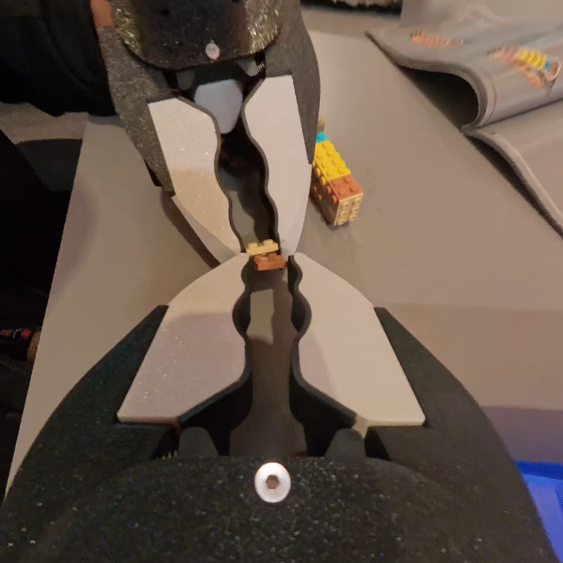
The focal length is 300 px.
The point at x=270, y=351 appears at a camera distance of 0.173 m.
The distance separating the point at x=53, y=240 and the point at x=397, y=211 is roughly 0.268 m.
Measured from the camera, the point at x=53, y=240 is 0.233 m away.
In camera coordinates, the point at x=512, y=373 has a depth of 0.168 m.
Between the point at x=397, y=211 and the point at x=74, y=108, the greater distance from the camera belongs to the point at x=74, y=108.
